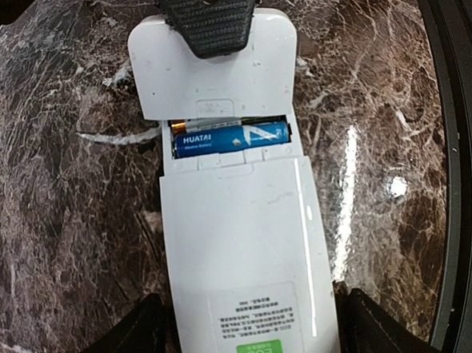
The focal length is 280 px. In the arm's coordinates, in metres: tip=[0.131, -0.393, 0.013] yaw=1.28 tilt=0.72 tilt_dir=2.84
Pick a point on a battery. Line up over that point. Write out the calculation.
Battery: pixel (228, 139)
Spot straight below the gripper: (255, 307)
Gap right in the picture: about -0.009 m
Gap up in the picture: about 0.061 m
Picture right, in the arm's axes = (cos(yaw), sin(yaw)) = (cos(1.28), sin(1.28)) = (0.287, 0.958)
Picture up, in the arm's axes = (-sin(yaw), cos(yaw)) = (-0.958, 0.287)
Move = gap right * picture right + gap up * picture up = -0.009 * (0.287, 0.958) + 0.061 * (-0.958, 0.287) = (-0.061, 0.009) m
Goal = tip + move = (0.131, -0.393) + (-0.061, 0.009) = (0.070, -0.384) m
Distance to move = sqrt((-0.061)^2 + 0.009^2) = 0.062 m
Already lined up (within 0.02 m)? 0.062 >= 0.02, so no
